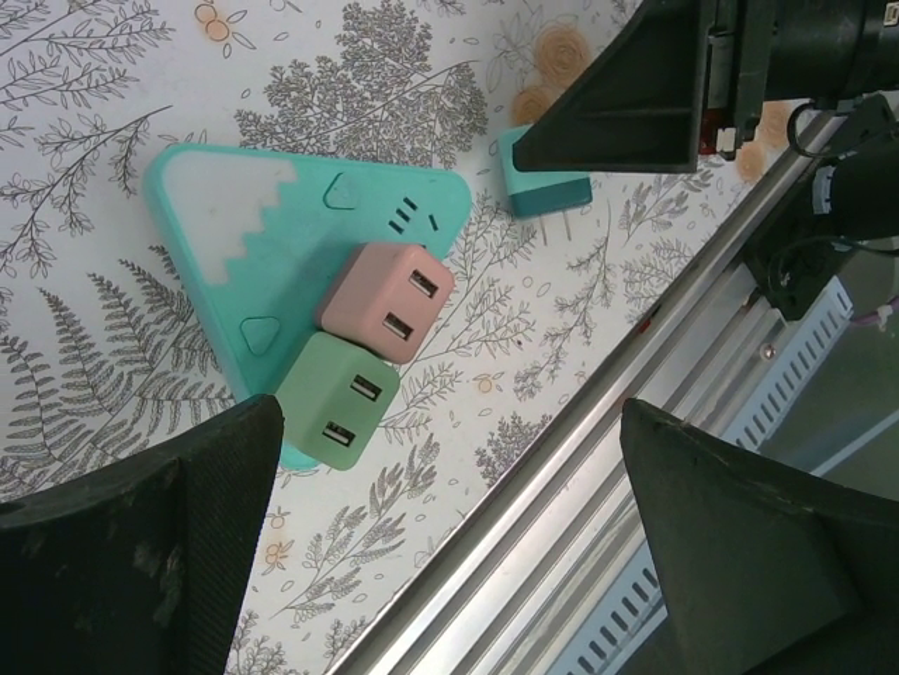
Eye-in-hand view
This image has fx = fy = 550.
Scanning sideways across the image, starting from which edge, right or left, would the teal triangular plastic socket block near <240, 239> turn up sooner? Left.
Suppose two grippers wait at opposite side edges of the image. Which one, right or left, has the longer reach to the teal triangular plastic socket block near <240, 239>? Right.
